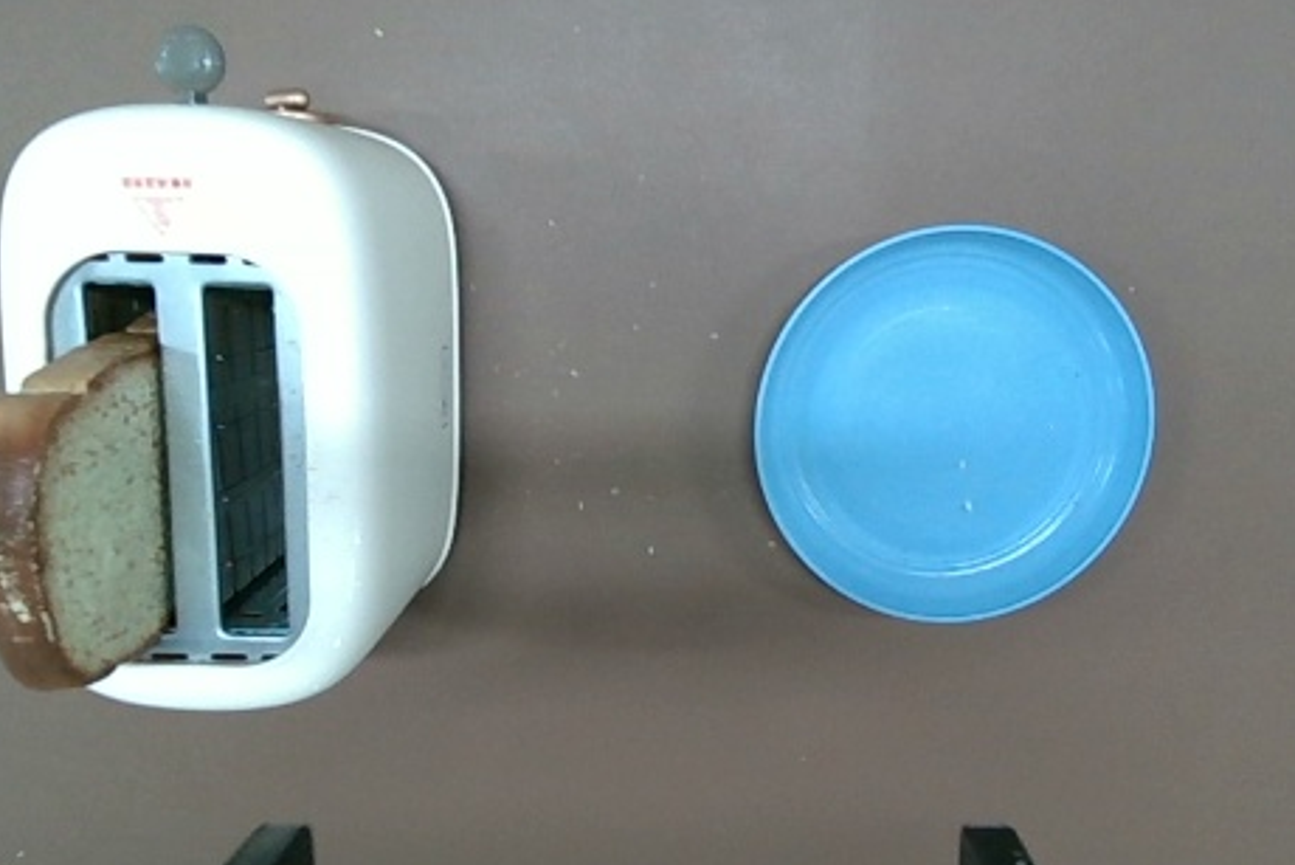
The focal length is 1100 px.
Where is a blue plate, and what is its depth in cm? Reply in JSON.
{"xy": [955, 401], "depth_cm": 55.1}
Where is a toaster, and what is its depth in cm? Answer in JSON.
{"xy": [285, 240], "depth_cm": 37.8}
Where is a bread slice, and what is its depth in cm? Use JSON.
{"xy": [66, 477], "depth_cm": 33.1}
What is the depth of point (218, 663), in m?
0.404
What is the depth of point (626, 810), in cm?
59.5
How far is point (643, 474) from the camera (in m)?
0.561
